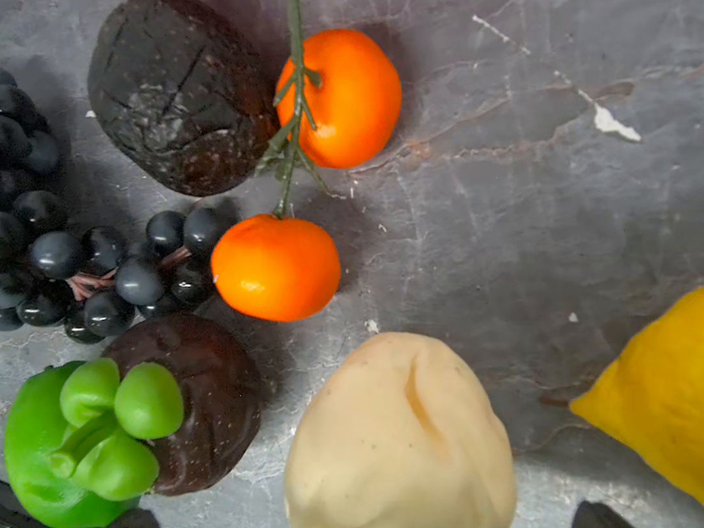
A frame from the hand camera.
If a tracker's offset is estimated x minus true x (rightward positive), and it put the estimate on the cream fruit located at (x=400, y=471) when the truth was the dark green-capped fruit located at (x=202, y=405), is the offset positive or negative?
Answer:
positive
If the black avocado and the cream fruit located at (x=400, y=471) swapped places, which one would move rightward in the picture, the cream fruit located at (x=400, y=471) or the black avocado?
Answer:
the black avocado
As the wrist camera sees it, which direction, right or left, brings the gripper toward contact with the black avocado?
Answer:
left
